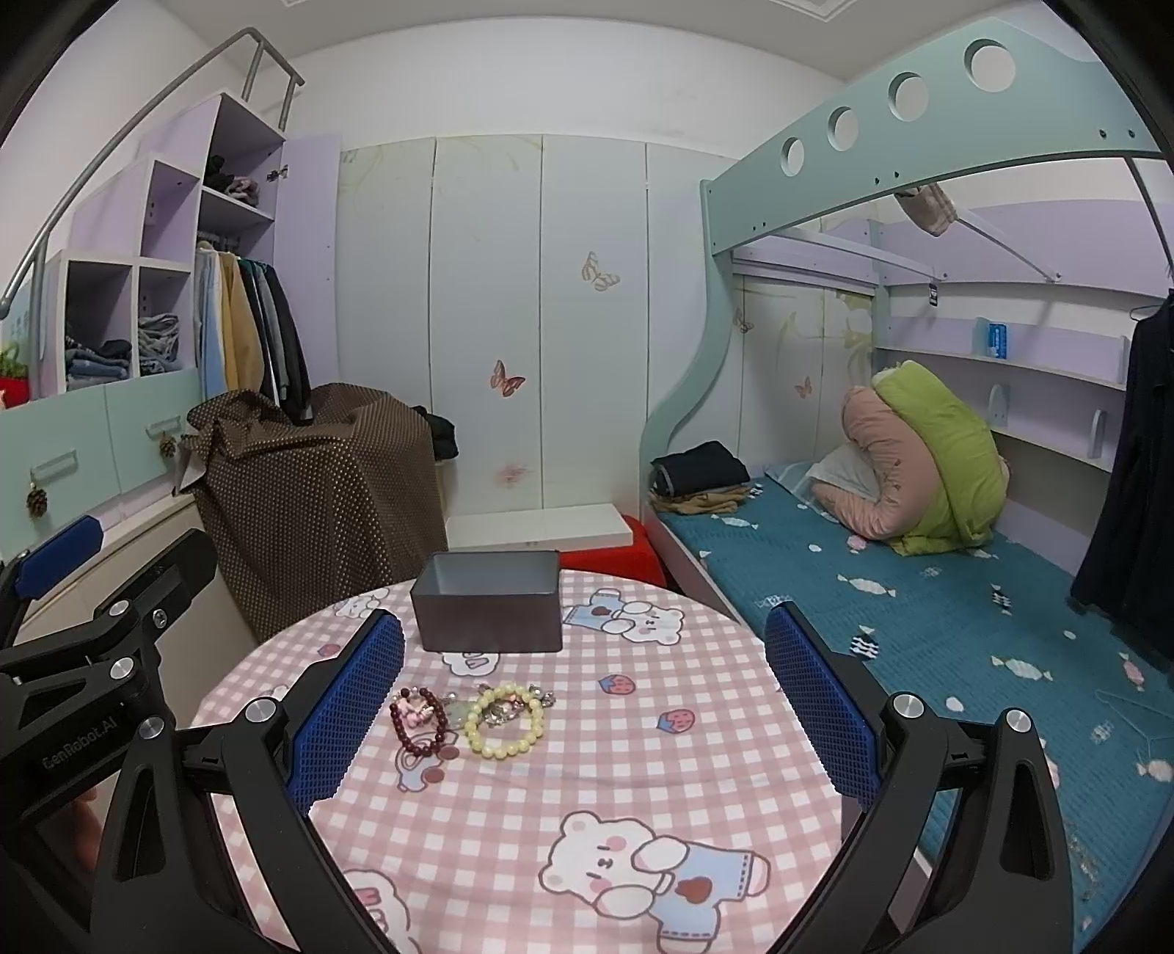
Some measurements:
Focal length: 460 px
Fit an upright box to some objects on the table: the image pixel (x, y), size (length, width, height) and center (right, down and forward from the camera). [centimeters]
yellow bead bracelet: [477, 743]; [6.5, 5.9, 1.6]; [-6.3, 19.4, 32.0] cm

